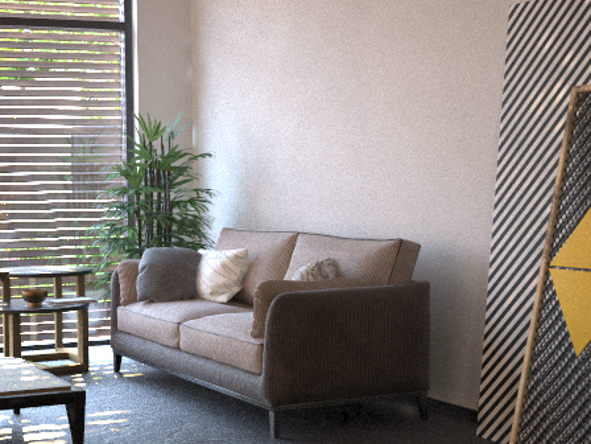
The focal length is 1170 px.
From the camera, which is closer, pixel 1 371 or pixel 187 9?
pixel 1 371

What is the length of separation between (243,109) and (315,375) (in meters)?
3.00

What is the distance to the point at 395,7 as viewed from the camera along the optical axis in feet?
21.2

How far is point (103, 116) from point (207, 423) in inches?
139

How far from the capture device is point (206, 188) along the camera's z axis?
8.69 metres

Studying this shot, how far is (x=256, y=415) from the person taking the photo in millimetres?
6051

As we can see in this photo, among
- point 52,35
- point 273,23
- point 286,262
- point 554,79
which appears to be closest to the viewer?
point 554,79

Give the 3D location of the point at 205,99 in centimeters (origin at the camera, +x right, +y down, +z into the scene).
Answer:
(-67, -91, 867)

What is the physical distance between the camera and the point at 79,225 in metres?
8.65

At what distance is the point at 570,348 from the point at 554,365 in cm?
30

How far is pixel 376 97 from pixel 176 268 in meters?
1.61

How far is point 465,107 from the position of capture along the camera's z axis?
5941 millimetres

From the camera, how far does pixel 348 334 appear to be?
18.5 feet

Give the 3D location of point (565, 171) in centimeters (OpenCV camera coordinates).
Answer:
(115, -22, 512)

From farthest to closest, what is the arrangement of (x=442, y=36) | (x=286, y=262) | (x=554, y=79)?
1. (x=286, y=262)
2. (x=442, y=36)
3. (x=554, y=79)

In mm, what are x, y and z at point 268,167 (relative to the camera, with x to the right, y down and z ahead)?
(-183, -364, 7809)

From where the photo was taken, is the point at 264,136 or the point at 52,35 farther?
the point at 52,35

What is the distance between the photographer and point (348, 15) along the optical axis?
6.87 meters

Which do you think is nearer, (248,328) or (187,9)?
(248,328)

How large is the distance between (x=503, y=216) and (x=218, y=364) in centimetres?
164

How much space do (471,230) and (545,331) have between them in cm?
101

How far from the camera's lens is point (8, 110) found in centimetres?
836

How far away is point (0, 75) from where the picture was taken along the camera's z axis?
27.3 ft
